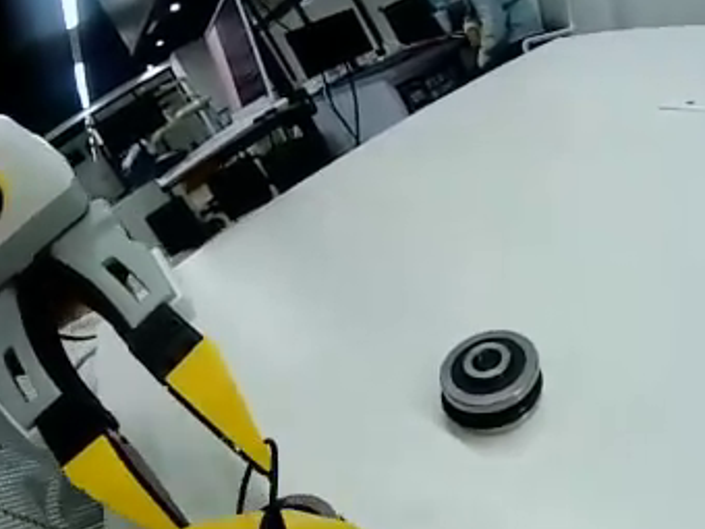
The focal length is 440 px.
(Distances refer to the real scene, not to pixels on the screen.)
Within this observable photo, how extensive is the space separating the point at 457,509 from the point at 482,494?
1.0 cm

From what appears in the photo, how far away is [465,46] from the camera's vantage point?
194.2 cm

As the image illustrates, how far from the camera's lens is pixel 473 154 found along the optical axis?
17.31 inches

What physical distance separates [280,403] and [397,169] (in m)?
0.35

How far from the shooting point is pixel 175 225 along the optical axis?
11.248 feet

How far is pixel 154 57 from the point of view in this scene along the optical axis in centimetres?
401.6

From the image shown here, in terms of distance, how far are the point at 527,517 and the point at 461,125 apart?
51.2 cm

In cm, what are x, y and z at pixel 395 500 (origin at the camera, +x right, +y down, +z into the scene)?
(2.0, 8.7, 14.8)

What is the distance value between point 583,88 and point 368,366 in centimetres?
49.7

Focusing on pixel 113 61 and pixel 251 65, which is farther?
pixel 113 61

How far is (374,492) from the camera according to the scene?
0.15m

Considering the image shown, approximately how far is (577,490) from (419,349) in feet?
0.37

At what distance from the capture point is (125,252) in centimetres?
15.3

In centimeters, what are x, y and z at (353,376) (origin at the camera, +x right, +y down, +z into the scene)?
(0.2, 5.8, 22.3)

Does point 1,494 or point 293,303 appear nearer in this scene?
point 1,494

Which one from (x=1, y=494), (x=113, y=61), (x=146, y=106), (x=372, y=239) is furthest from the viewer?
(x=113, y=61)

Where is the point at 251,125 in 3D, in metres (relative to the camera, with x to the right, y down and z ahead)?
(-0.159, -0.234, 0.695)

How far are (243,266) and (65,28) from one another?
373.1 cm

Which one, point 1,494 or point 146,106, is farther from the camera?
point 146,106

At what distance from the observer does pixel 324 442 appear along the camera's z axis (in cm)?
19.0

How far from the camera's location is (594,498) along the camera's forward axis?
0.12 m

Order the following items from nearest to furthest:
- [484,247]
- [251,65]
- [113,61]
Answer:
[484,247] < [251,65] < [113,61]

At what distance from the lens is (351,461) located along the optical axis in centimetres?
17.4
